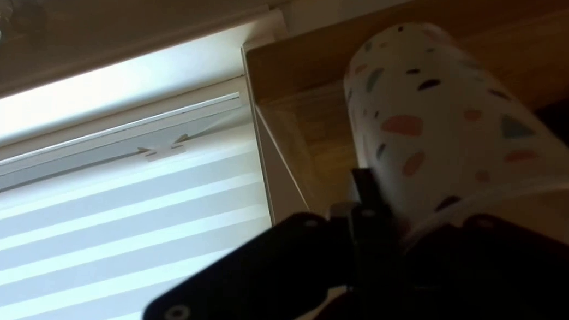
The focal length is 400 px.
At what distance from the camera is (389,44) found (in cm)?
19.1

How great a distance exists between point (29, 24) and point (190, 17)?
0.32 metres

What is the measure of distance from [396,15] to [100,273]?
599mm

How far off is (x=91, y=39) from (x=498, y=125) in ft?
2.49

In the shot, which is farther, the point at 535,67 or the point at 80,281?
the point at 80,281

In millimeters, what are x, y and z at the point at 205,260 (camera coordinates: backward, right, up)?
(-603, -117, -149)

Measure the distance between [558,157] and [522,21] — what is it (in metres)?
0.12

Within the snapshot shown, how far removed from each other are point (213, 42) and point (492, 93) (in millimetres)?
589

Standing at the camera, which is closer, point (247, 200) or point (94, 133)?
point (247, 200)

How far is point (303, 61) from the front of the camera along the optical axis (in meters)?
0.22

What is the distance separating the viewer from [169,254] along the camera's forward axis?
0.62m

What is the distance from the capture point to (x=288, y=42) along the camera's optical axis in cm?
22.4

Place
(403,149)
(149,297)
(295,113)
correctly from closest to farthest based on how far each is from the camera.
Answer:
(403,149) < (295,113) < (149,297)

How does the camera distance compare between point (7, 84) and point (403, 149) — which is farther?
point (7, 84)

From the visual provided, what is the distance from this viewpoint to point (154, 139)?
728 mm

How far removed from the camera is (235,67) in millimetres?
729

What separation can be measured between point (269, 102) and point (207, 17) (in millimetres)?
541

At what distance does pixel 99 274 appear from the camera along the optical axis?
63.1 centimetres

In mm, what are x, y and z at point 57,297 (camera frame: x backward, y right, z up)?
(-631, -350, -213)

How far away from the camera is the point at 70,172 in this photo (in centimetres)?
73.2

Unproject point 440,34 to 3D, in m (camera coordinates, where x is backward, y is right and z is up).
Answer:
(-0.194, 0.077, 0.062)

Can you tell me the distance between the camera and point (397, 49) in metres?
0.18

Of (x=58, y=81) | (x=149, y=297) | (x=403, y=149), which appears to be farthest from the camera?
(x=58, y=81)
